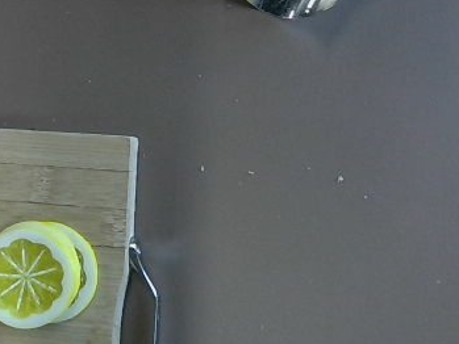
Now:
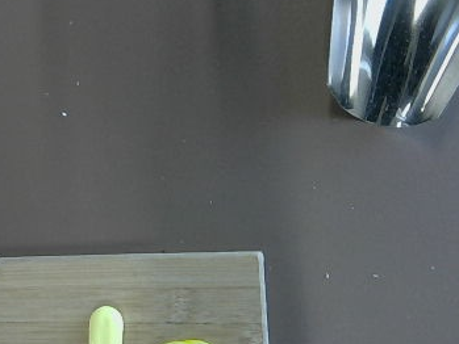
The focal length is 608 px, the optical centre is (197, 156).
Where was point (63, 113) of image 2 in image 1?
out of view
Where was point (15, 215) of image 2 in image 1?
out of view
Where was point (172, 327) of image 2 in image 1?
[32, 207]
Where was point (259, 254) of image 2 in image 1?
[133, 138]
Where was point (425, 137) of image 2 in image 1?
[319, 33]
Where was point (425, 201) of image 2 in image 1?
[310, 100]
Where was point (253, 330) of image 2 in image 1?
[116, 215]
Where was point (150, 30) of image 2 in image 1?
out of view
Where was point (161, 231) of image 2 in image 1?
[32, 107]
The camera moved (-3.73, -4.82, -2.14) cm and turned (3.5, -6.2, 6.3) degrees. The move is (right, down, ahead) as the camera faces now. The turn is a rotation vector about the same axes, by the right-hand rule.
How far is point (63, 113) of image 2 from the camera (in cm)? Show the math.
Match in image 1: out of view, so can't triangulate
Estimated depth: about 42.2 cm
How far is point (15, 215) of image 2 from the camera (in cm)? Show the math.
Match in image 1: out of view, so can't triangulate
Estimated depth: about 42.8 cm
